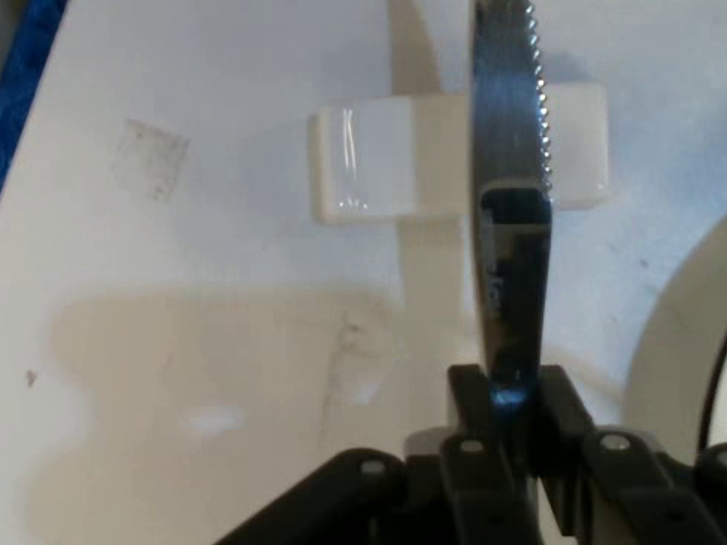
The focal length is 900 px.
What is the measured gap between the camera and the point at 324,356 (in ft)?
0.815

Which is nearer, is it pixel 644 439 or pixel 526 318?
pixel 644 439

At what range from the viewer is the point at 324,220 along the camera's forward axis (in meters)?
0.243

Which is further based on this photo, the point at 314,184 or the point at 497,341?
the point at 314,184

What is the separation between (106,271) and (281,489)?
78 millimetres

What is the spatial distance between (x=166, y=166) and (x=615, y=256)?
0.126m

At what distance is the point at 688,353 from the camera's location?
0.241m

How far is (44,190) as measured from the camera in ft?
0.839

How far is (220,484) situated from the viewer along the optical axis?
249 mm

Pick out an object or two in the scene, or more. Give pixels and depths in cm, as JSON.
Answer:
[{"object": "knife", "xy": [506, 129], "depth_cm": 16.2}]

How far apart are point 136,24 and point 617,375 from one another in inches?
6.48

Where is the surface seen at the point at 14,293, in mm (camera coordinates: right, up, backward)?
(-99, -6, -255)

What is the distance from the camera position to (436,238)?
247mm

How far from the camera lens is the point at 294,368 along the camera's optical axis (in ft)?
0.817

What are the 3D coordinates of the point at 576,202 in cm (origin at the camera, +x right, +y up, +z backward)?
(5.4, 1.8, -23.1)

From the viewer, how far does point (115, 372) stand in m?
0.253

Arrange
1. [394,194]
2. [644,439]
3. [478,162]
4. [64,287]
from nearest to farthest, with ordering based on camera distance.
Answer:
1. [644,439]
2. [478,162]
3. [394,194]
4. [64,287]

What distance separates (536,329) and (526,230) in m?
0.019
